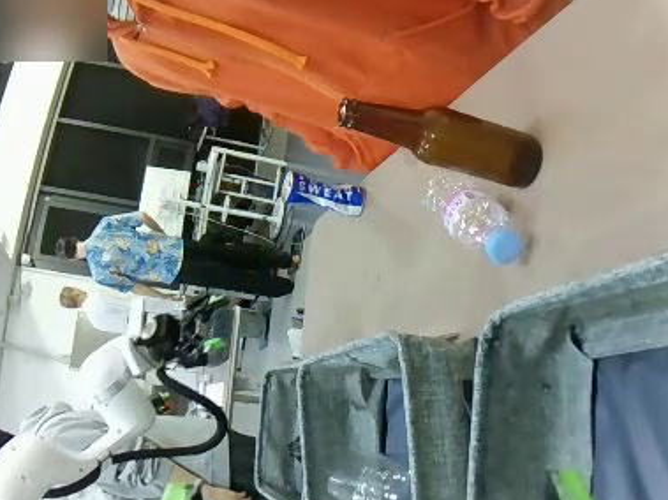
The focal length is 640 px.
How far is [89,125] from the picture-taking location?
5.95m

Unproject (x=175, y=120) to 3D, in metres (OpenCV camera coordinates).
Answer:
(-1.589, -1.313, 6.177)

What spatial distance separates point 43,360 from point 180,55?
5223mm

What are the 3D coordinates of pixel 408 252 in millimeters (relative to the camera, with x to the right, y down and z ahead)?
(97, 3, 835)

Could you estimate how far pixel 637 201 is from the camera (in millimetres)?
442

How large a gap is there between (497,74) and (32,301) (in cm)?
562.6

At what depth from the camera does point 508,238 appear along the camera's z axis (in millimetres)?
552

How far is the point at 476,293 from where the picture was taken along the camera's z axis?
2.126 feet

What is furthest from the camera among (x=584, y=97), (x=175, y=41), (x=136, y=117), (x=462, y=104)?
(x=136, y=117)

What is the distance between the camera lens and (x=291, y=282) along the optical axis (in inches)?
186.40

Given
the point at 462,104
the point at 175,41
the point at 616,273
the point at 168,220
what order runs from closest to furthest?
the point at 616,273, the point at 462,104, the point at 175,41, the point at 168,220

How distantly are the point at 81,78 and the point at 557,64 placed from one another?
6344 mm

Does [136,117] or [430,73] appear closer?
[430,73]

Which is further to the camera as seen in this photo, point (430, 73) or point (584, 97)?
point (430, 73)

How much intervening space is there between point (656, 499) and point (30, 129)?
6.28 metres

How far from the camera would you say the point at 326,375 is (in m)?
0.79

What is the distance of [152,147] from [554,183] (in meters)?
5.95

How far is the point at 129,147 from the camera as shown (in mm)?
6013

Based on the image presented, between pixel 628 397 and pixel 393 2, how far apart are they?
605mm

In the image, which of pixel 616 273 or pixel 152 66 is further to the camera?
pixel 152 66

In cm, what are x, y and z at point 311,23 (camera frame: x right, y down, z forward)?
(-3.2, -30.1, 80.8)

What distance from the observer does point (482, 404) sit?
1.464 ft

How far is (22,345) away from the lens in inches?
209.00
